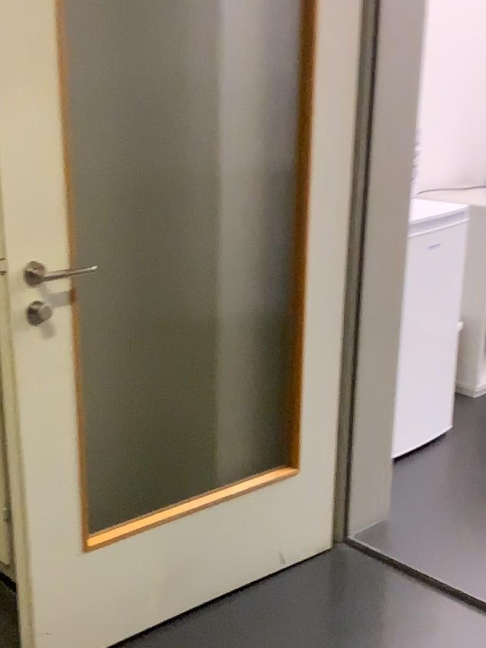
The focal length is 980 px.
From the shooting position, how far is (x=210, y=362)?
8.61 feet

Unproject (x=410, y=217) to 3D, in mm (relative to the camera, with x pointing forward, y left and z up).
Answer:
(3145, -521, 330)

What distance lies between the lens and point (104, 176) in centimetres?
253

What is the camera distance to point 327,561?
9.37 ft

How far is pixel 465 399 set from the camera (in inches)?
159

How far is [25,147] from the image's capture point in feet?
6.45

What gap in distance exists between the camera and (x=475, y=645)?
8.01 ft

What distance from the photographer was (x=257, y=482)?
2.64m

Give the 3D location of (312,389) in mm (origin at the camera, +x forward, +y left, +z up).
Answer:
(2720, -192, -181)

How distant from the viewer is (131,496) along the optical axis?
275 cm

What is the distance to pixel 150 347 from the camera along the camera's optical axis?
264 centimetres

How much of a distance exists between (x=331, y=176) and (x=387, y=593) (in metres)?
1.13

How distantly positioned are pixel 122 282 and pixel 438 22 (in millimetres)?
2342

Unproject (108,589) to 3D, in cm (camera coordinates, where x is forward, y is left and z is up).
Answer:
(237, 33, -65)
